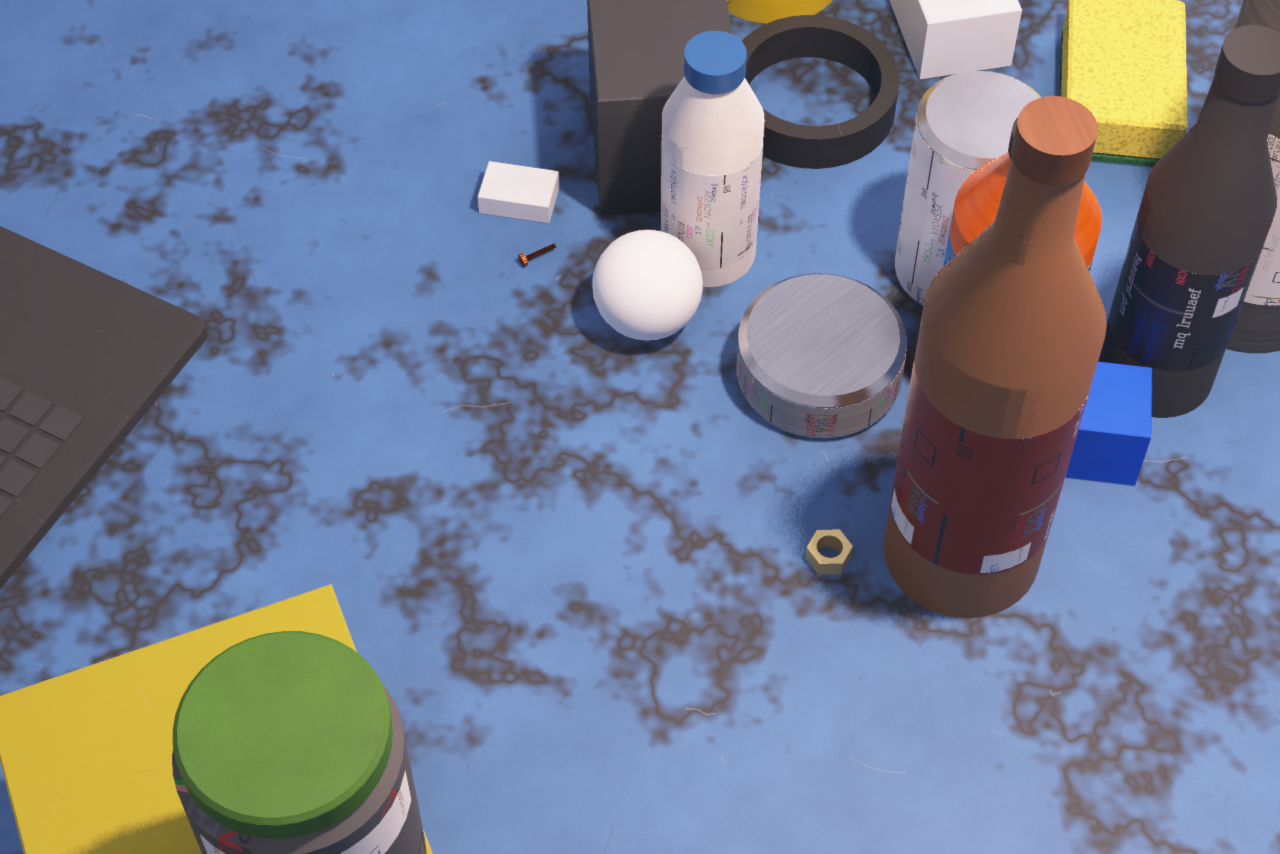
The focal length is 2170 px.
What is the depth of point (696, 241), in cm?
112.4
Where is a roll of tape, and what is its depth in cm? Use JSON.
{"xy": [839, 49], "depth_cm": 123.9}
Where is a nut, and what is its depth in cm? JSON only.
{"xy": [829, 541], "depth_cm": 105.6}
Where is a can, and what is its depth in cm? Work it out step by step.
Position in the image: (821, 355)
Edge pixels: (822, 273), (822, 437)
Span in the image = 437 - 273 = 164 px
Physical span ≈ 8.7 cm
Distance = focal length · physical span / span in the image = 2170 · 8.7 / 164 = 115.1 cm
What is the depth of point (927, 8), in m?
1.209
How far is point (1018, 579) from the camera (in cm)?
102.0
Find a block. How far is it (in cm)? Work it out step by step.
Position in the image: (1114, 426)
Edge pixels: (1101, 481), (1133, 366)
Span in the image = √((1133 - 1101)² + (481 - 366)²) = 119 px
Physical span ≈ 5.9 cm
Distance = focal length · physical span / span in the image = 2170 · 5.9 / 119 = 107.6 cm
